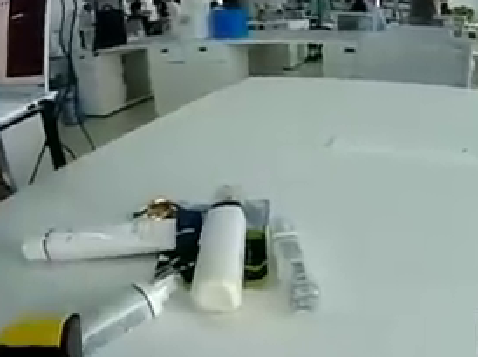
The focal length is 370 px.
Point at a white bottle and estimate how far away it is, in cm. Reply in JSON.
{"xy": [220, 265], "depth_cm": 29.7}
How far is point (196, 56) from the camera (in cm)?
282.3
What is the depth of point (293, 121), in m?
0.782
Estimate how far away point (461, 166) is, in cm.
53.2
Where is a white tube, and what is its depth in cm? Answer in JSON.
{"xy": [147, 235], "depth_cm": 38.1}
